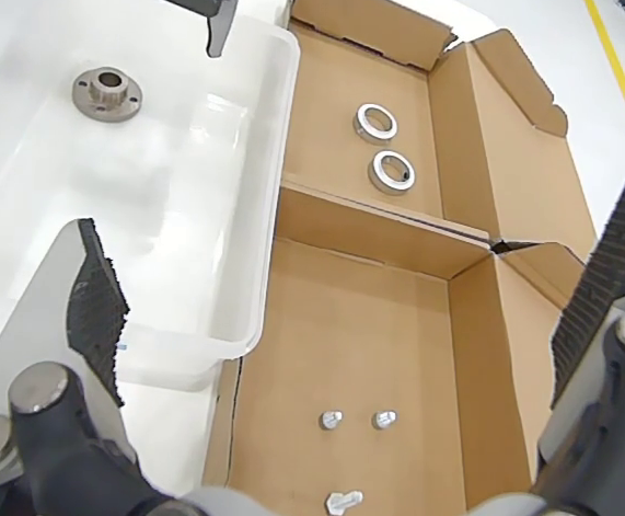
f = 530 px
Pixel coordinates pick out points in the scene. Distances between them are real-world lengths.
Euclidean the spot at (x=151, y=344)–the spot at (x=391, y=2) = 496 mm
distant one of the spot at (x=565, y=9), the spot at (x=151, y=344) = the spot at (x=565, y=9)
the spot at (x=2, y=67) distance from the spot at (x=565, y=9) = 3241 mm
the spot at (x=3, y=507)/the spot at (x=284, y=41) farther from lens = the spot at (x=284, y=41)
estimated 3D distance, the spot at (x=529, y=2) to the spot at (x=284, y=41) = 2826 mm
